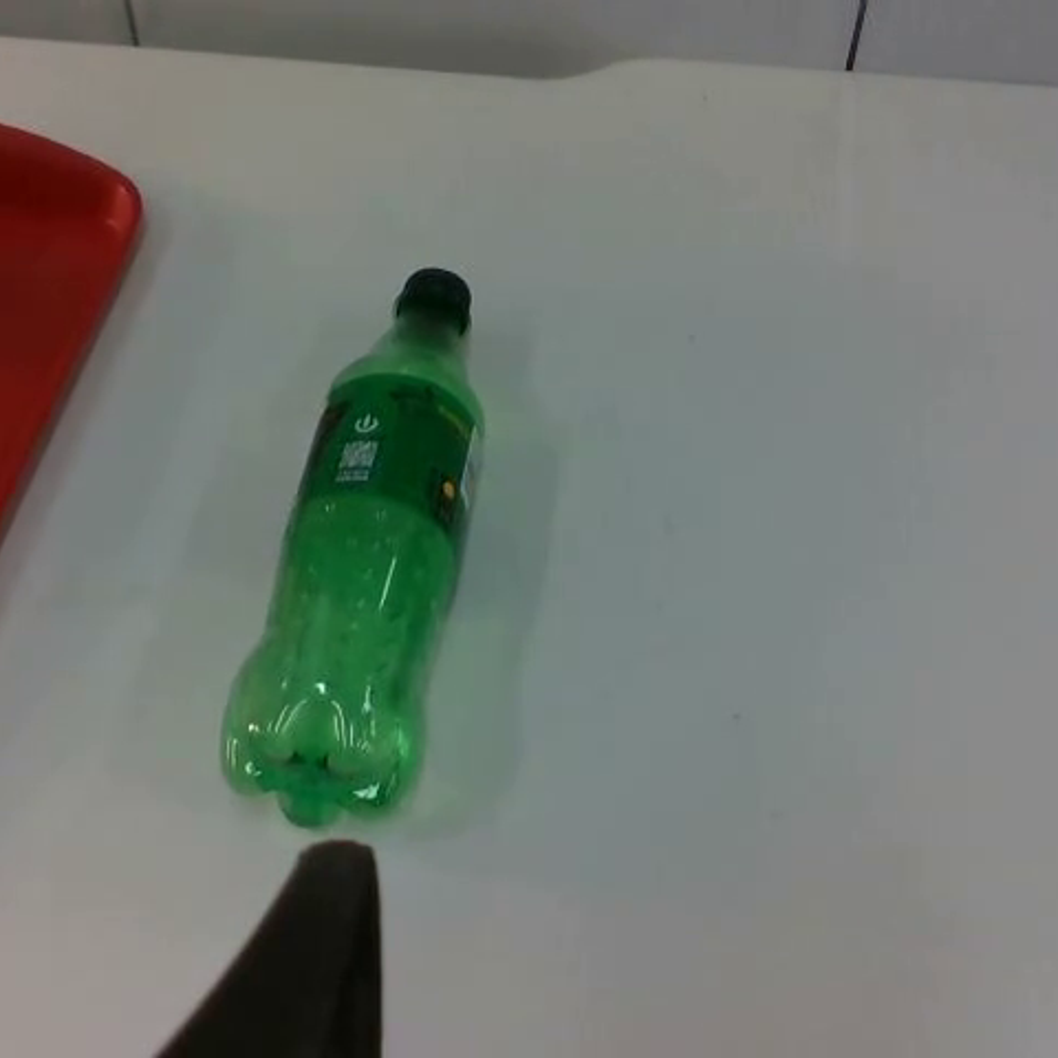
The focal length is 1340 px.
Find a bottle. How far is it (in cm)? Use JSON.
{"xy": [322, 726], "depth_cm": 40.9}
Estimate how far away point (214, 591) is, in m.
0.50
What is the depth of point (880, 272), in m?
0.62
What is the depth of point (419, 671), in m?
0.44
